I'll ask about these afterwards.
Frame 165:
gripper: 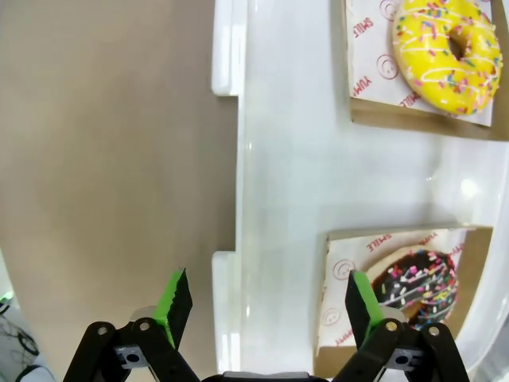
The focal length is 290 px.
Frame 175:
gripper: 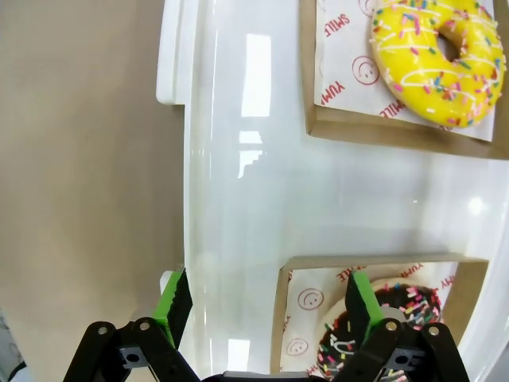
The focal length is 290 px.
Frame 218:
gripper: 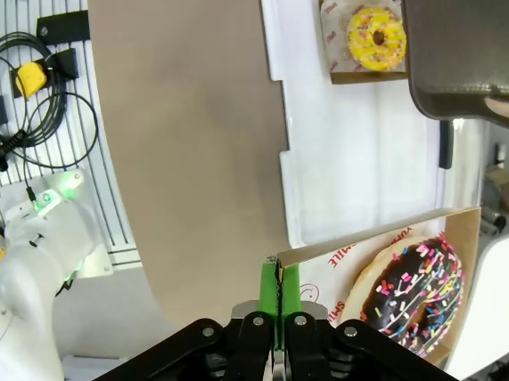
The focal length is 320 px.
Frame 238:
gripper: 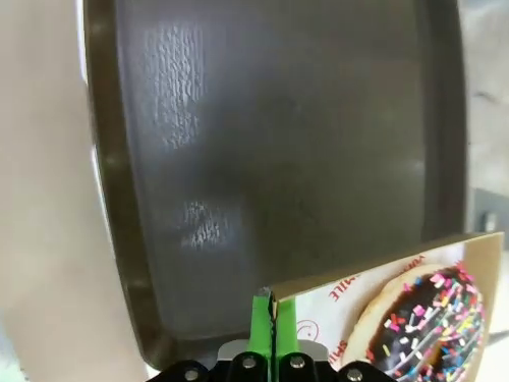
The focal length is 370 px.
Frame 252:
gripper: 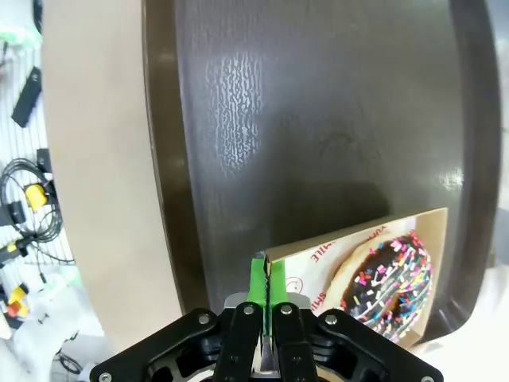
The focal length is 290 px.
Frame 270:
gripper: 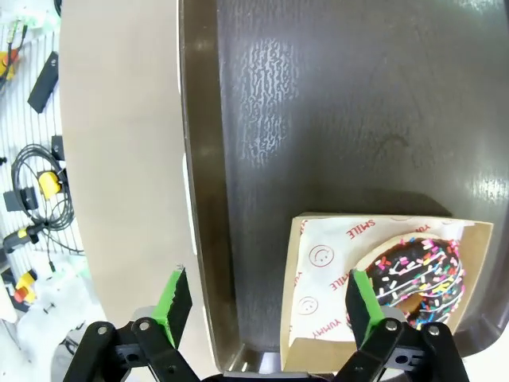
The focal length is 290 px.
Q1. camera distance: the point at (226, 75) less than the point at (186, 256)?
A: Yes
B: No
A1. A

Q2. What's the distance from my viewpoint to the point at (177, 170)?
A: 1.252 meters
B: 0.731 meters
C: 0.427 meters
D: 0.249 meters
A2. C

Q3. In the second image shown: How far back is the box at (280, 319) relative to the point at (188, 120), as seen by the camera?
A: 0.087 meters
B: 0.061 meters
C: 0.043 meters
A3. C

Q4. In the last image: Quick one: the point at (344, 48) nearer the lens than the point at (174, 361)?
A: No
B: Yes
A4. A

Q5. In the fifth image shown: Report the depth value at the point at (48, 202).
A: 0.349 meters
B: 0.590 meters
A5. B

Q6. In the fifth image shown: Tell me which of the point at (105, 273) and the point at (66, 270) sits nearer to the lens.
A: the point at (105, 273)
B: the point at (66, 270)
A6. A

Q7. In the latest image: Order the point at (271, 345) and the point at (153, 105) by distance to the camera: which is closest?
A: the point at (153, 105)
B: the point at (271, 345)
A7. A

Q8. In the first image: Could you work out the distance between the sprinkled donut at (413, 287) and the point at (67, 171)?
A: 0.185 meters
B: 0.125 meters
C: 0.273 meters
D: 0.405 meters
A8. C

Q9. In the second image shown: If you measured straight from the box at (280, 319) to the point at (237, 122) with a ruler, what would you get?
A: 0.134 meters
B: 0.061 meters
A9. A

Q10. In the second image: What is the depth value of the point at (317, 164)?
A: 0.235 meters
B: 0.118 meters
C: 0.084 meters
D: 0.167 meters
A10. D

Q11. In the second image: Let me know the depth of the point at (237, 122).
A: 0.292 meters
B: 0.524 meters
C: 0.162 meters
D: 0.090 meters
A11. C

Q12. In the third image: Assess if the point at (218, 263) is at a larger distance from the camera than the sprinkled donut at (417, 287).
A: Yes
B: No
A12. A

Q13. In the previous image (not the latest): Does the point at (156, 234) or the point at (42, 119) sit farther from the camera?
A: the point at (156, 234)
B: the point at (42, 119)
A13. B

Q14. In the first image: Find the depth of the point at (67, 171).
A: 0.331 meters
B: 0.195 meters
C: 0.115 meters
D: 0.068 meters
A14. B

